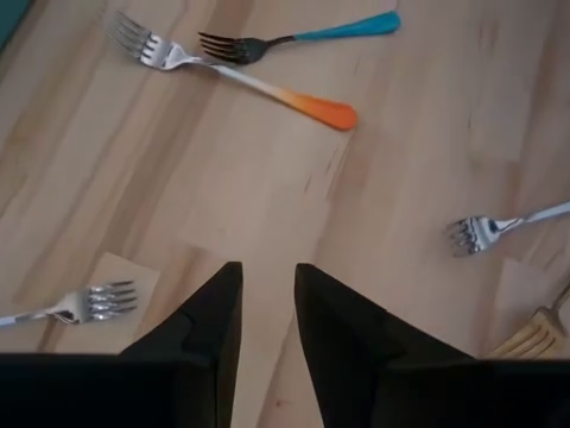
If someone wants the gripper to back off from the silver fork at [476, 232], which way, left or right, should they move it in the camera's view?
Left.
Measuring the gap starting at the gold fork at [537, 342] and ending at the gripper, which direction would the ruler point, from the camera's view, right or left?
Left.
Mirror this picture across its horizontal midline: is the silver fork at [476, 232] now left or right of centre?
Right.
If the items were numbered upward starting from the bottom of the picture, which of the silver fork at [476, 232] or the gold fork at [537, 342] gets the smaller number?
The gold fork.
